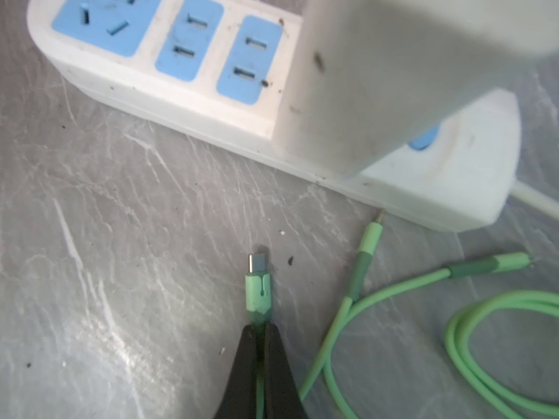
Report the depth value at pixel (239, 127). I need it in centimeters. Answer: About 8.3 cm
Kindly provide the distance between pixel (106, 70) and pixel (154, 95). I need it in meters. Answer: About 0.020 m
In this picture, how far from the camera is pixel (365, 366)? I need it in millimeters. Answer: About 103 mm
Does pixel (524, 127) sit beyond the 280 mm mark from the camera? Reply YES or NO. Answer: NO
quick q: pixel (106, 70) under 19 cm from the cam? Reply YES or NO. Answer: YES
